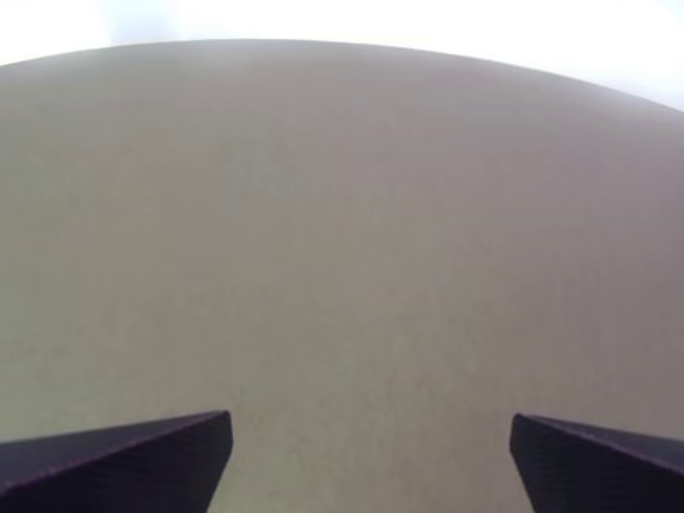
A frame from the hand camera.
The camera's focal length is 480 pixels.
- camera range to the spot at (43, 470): 4.8 centimeters
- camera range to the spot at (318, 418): 30.1 centimeters
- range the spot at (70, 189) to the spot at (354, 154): 24.0 centimeters
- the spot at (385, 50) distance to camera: 48.8 centimeters
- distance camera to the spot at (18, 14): 49.7 centimeters
